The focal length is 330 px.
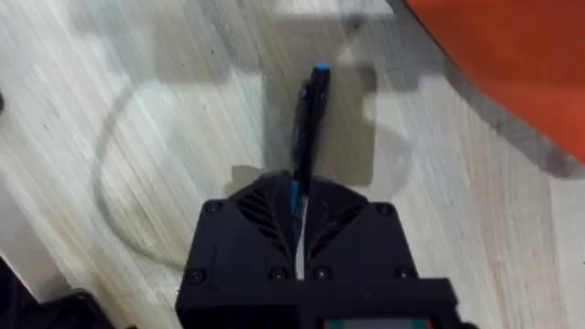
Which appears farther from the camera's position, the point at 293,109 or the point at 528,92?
the point at 293,109

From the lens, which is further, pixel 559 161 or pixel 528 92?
pixel 559 161

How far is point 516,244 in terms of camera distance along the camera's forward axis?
224 millimetres

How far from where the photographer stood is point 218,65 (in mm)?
185

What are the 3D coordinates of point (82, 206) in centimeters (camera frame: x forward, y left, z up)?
(21.6, 13.8, -3.1)

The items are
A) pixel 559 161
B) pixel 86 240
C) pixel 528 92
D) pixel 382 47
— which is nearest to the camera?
pixel 528 92

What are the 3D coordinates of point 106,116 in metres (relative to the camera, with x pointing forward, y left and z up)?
(0.196, 0.111, 0.025)

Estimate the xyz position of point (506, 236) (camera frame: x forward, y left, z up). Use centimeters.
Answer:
(22.2, -14.0, -5.1)

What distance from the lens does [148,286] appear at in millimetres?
238

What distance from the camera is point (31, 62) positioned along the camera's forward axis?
185 mm

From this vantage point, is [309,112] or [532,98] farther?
[309,112]

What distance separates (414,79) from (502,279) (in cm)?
15.8

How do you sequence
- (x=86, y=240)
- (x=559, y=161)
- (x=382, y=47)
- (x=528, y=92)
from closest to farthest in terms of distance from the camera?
(x=528, y=92), (x=382, y=47), (x=559, y=161), (x=86, y=240)

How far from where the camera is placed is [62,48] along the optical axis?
0.600ft

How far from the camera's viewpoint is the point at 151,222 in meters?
0.220

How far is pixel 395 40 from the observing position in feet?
0.592

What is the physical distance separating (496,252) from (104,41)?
0.904 ft

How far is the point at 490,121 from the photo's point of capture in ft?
0.641

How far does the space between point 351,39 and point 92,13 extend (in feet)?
0.453

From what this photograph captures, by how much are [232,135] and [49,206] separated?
131 mm

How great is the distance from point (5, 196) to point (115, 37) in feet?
0.429

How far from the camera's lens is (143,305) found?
0.800 ft

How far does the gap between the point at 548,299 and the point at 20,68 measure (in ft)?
1.220
